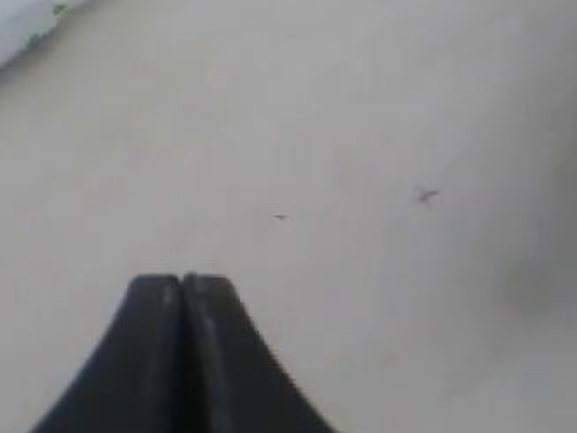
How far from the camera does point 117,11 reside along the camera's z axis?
1.223ft

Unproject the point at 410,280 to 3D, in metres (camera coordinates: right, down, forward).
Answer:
(0.046, 0.024, 0.350)

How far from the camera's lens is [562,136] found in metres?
0.36

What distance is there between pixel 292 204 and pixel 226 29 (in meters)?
0.08

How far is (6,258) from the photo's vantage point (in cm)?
35.5

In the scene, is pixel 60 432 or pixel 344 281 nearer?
pixel 60 432

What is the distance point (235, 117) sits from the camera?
14.32 inches

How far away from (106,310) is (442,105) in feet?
0.52

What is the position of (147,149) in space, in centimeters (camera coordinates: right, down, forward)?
(-5.9, -2.8, 36.2)

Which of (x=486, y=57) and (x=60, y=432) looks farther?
(x=486, y=57)

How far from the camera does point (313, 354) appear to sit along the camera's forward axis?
0.35 meters

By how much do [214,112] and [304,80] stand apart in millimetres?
40

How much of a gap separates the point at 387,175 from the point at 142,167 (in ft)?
0.33

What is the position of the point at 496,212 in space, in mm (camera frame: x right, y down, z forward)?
(80, -2, 354)

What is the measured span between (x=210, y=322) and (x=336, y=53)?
0.28 m

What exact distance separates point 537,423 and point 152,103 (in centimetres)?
19.0

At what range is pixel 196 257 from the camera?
0.35m

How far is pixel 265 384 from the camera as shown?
9.0cm

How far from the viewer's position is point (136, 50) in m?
0.37

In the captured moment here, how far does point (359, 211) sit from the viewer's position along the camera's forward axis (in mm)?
355

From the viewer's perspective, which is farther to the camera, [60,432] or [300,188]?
[300,188]
